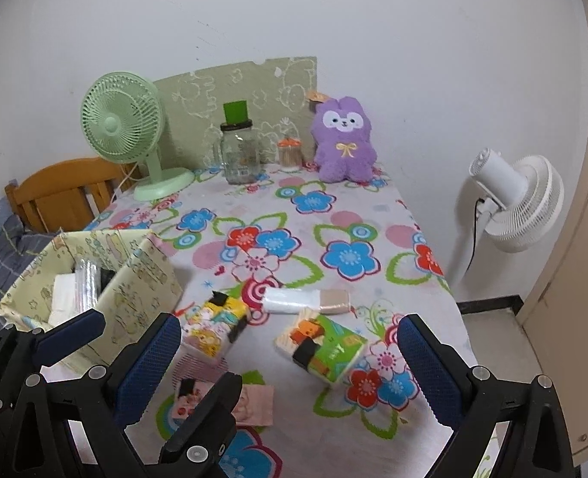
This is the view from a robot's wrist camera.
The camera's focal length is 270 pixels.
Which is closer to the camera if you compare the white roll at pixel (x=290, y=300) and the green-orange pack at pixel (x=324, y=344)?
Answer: green-orange pack
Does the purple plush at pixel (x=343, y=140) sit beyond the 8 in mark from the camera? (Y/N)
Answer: Y
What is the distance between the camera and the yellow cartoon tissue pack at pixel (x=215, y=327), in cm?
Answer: 23.6
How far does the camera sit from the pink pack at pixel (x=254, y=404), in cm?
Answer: 18.7
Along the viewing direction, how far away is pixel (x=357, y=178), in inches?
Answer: 21.3
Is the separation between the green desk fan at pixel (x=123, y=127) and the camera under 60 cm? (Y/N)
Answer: Y
